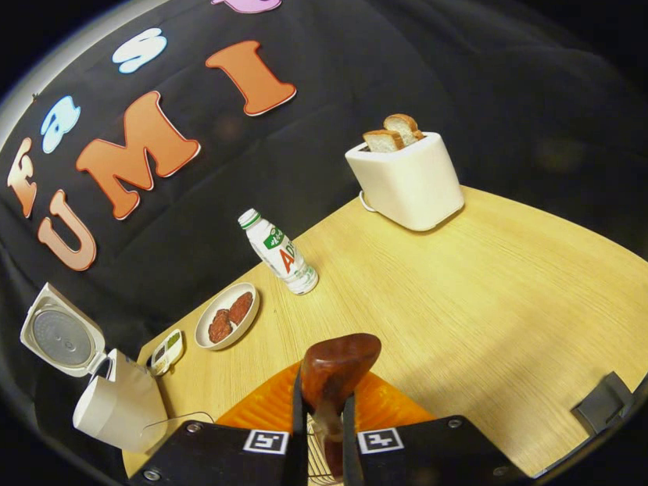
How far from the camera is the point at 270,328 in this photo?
433 millimetres

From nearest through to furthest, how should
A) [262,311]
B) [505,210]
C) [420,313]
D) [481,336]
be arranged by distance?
[481,336] < [420,313] < [505,210] < [262,311]

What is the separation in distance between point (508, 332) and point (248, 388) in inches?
14.84

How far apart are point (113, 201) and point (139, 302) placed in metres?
0.431

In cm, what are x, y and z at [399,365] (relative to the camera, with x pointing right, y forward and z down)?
(8.6, 24.7, 15.7)

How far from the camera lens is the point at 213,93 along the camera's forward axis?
20.35 inches

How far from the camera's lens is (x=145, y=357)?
618mm

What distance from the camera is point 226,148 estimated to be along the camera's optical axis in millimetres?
601

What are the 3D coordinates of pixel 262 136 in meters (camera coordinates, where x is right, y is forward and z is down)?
(-0.165, 0.611, -0.329)

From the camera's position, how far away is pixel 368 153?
0.400 metres

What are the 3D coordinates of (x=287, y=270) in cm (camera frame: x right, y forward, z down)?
(-6.4, 43.2, 5.5)

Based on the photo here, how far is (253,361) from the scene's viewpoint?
37.7cm

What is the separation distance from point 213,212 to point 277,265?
1.214 feet

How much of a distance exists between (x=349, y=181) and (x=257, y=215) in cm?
40.5

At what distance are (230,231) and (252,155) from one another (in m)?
0.257

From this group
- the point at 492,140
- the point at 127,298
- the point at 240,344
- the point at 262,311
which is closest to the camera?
the point at 240,344

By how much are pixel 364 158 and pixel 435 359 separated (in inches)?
14.23

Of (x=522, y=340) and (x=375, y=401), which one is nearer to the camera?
(x=375, y=401)

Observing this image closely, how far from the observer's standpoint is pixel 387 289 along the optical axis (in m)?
0.361

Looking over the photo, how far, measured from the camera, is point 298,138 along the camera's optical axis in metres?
0.637

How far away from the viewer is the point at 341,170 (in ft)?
2.325

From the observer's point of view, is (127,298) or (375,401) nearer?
(375,401)

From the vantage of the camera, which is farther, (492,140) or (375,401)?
(492,140)
